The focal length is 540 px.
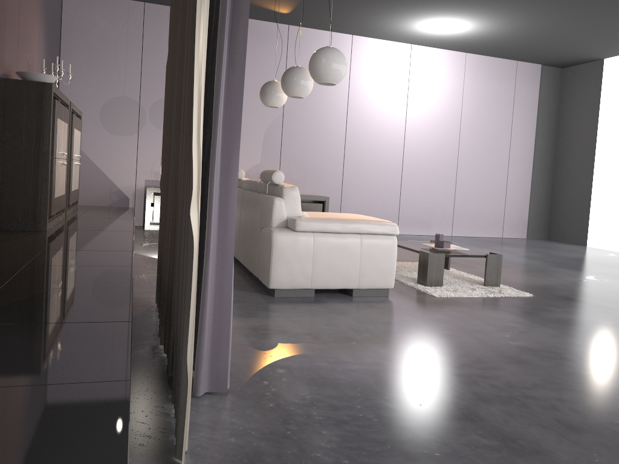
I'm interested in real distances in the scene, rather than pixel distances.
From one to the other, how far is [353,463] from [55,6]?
657cm

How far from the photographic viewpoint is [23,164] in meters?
3.83

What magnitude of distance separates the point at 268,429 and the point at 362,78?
7.03 meters

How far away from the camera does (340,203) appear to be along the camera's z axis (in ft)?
26.9

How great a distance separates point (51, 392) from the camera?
120cm

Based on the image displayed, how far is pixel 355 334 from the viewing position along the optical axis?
2.86m

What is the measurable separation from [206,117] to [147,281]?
1983 mm

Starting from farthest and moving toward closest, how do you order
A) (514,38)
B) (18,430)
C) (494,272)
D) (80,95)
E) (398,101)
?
(398,101) → (514,38) → (80,95) → (494,272) → (18,430)

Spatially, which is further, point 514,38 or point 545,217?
point 545,217

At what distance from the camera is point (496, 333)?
3.06m

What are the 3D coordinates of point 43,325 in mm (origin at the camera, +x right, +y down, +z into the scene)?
(-837, 377, 1686)

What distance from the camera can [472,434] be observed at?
5.87 ft

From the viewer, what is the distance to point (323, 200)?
7673 mm

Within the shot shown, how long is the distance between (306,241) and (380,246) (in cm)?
55

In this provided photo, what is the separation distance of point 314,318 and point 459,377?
1.03 metres

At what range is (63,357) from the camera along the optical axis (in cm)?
142

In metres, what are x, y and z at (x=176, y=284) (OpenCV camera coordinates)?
(-0.45, 0.26, 1.80)

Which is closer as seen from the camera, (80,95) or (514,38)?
(80,95)

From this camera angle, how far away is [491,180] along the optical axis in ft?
29.6

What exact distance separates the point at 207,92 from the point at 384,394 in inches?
56.1

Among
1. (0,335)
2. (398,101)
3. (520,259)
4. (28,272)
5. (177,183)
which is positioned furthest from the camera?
(398,101)

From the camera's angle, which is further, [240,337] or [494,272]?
[494,272]

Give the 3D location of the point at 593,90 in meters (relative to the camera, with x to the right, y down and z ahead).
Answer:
(4.61, -1.86, 8.67)
